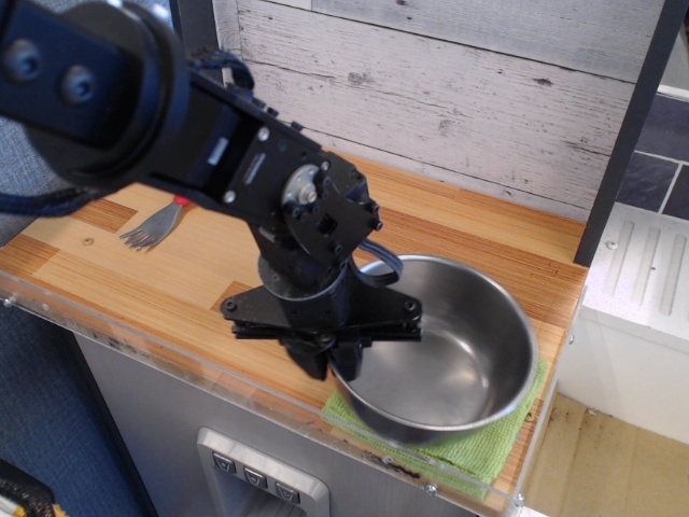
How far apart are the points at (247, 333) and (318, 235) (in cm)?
12.2
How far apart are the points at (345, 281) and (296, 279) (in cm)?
4.6
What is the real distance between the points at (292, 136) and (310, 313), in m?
0.119
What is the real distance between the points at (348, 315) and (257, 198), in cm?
12.3
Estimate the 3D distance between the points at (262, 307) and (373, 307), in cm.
5.7
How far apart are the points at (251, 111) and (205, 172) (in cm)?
2.3
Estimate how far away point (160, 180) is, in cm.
18.7
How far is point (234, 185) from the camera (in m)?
0.201
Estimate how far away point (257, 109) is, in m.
0.193
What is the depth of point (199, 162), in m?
0.193
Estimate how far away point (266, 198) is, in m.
0.216
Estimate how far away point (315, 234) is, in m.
0.245
